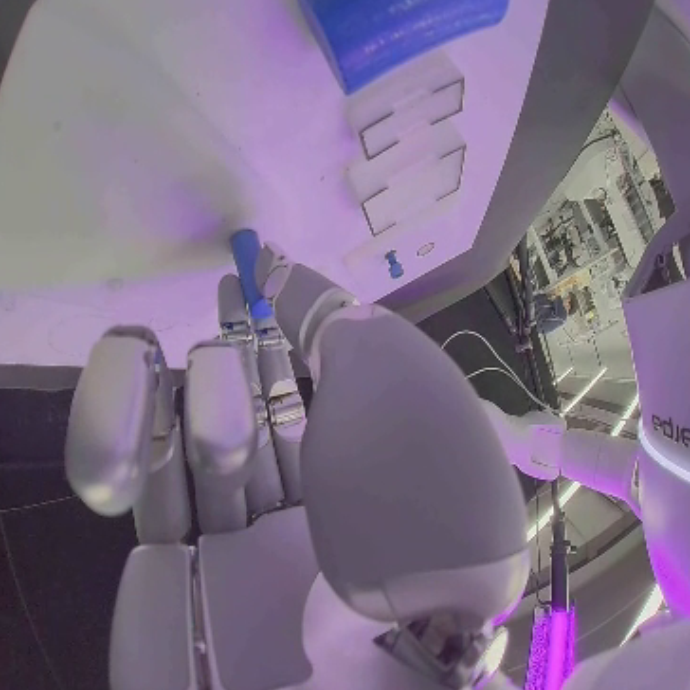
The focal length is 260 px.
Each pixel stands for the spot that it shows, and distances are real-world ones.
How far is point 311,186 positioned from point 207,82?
0.252ft

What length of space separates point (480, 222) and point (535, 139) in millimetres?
117

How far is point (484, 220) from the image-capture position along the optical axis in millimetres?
279

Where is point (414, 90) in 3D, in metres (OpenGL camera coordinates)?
(0.033, 0.095, -0.095)

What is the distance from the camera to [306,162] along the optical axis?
0.119 m

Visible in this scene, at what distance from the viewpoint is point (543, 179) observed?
0.786 feet

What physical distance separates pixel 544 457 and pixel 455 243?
1.361 ft

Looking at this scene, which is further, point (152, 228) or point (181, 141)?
point (152, 228)

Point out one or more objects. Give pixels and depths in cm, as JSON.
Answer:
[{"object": "board", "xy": [131, 146], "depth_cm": 6.7}, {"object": "peg", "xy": [247, 264], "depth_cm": 12.5}]

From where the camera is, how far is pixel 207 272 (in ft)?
0.524

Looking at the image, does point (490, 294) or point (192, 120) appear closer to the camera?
point (192, 120)

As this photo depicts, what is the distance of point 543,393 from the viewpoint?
0.656 m

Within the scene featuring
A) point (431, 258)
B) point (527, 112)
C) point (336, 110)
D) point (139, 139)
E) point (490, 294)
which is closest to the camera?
point (139, 139)

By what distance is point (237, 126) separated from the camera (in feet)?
0.284

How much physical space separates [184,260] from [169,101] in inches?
3.54

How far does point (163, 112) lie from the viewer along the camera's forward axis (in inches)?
2.57

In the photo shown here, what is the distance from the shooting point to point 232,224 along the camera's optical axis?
0.134m

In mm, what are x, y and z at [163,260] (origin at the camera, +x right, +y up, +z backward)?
(-109, 42, -129)
